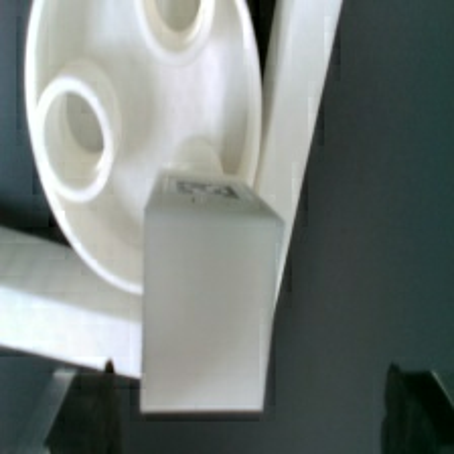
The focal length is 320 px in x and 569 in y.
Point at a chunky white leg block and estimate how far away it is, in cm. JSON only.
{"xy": [213, 246], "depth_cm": 8.3}
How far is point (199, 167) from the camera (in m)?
0.170
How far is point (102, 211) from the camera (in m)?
0.176
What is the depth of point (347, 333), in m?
0.225
